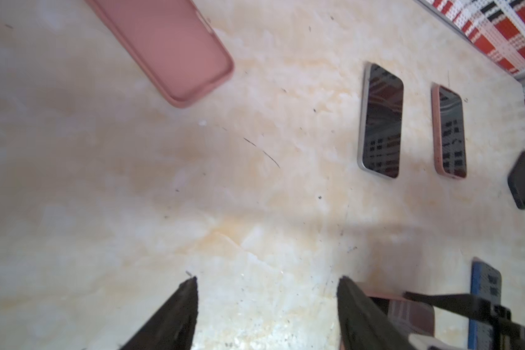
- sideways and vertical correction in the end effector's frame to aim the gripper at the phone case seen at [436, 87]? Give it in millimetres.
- 295 millimetres right, 49 millimetres up
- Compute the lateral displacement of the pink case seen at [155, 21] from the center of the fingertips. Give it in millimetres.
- 97 millimetres left
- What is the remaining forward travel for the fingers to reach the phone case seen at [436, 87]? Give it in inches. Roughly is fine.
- Around 13 inches
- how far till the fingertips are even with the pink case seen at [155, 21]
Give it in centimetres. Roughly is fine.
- Around 16 centimetres
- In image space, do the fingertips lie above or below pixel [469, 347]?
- Above
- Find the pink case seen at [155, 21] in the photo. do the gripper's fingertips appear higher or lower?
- Lower
